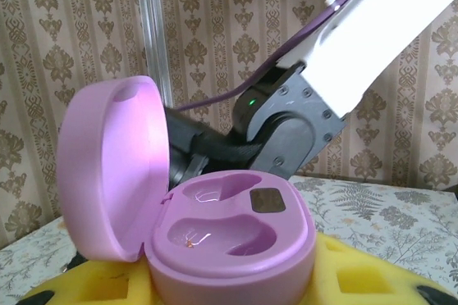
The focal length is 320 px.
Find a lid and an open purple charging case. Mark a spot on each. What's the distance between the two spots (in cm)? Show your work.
Lid: at (116, 167), depth ≈ 8.1 cm
Open purple charging case: at (233, 241), depth ≈ 7.5 cm
Difference in the image plane ≈ 3.4 cm
Depth difference = 8.1 − 7.5 = 0.6 cm
Straight-line distance = √(difference in the image plane² + depth difference²) = √(3.4² + 0.6²) = 3.5 cm
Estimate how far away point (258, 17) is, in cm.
74.4
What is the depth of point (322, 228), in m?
0.53
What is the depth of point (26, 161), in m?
0.59
